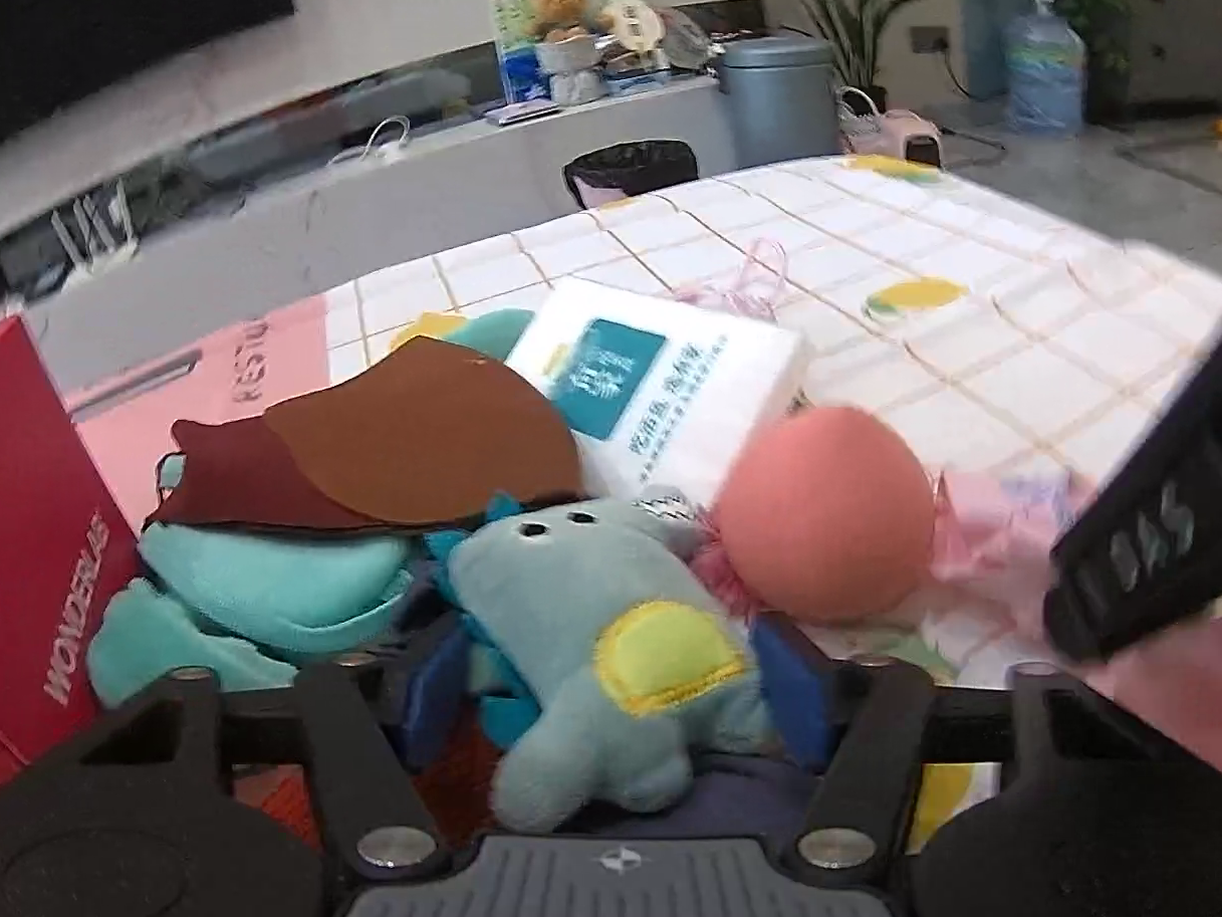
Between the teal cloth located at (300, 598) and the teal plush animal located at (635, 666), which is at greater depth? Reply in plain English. When the teal cloth located at (300, 598) and the teal plush animal located at (635, 666) are compared by camera distance, the farther is the teal cloth.
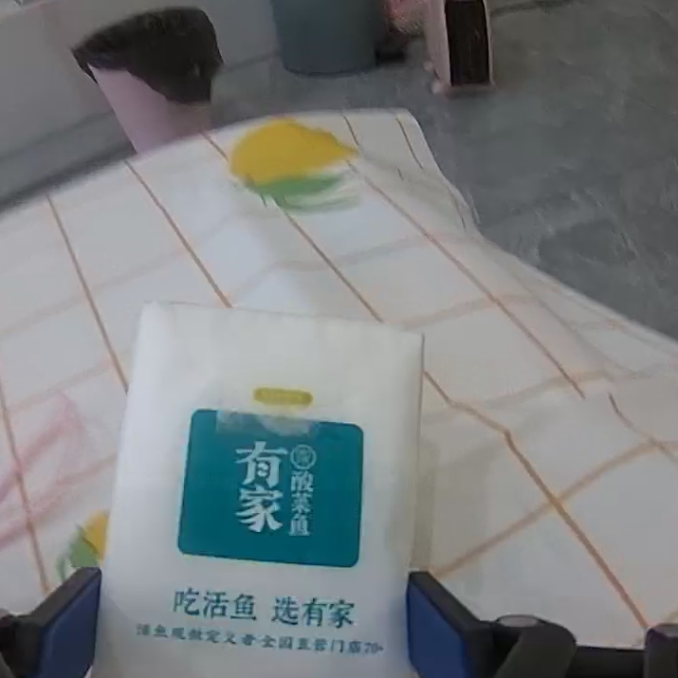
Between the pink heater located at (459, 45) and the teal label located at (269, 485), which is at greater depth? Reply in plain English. When the pink heater located at (459, 45) and the teal label located at (269, 485) are compared by camera distance, the farther is the pink heater.
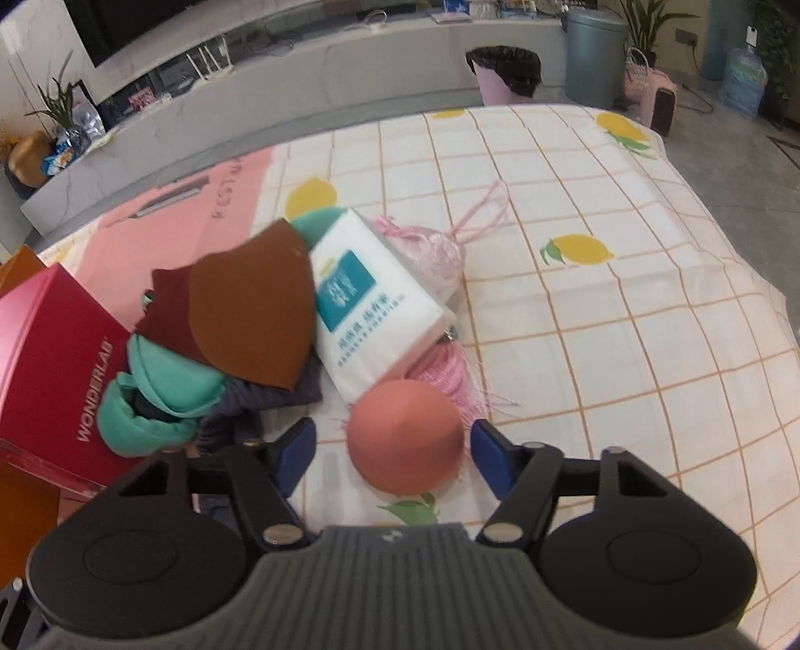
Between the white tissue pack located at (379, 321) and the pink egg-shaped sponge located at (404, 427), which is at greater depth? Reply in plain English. When the white tissue pack located at (379, 321) and the pink egg-shaped sponge located at (404, 427) are compared by camera distance, the farther is the white tissue pack.
